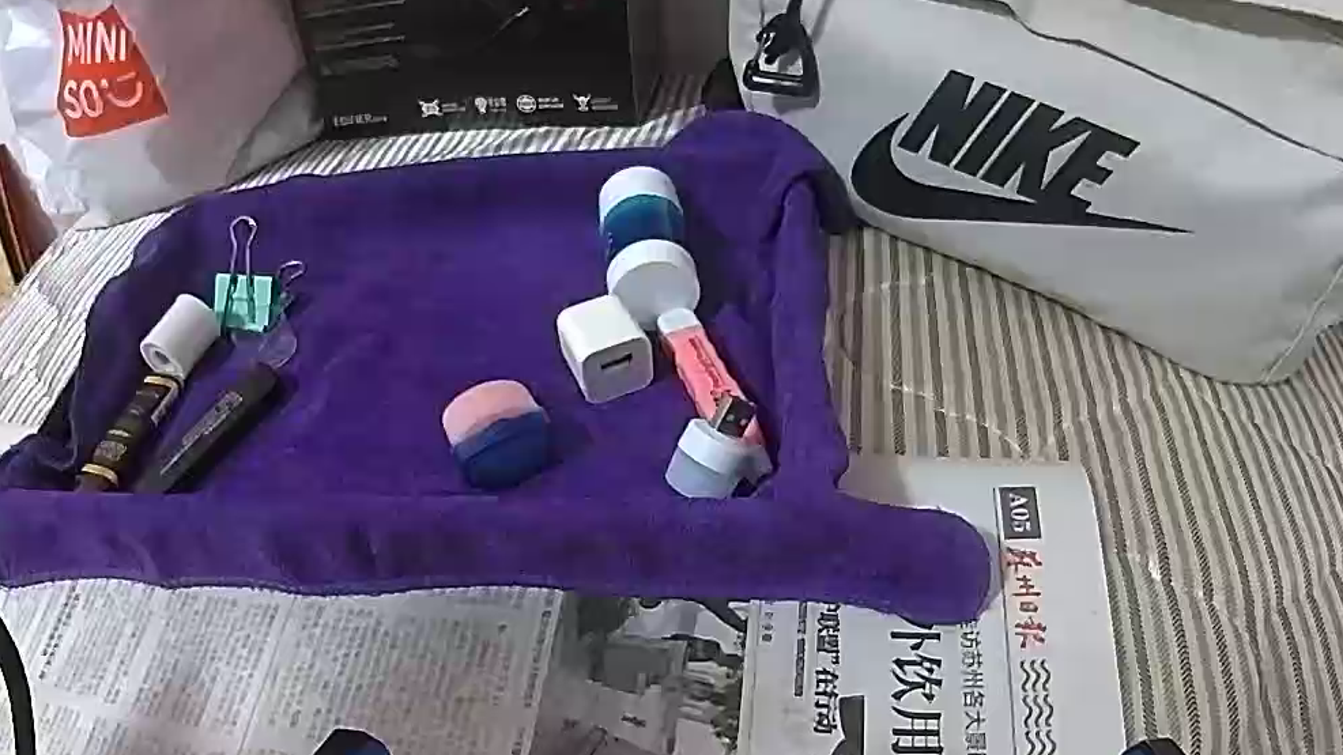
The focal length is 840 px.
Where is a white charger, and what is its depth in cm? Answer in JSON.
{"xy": [604, 344], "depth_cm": 28.9}
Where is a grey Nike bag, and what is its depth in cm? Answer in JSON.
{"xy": [1127, 80], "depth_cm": 26.6}
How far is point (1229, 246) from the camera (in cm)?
27.7
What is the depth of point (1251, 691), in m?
0.236
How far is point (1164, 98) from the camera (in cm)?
26.2
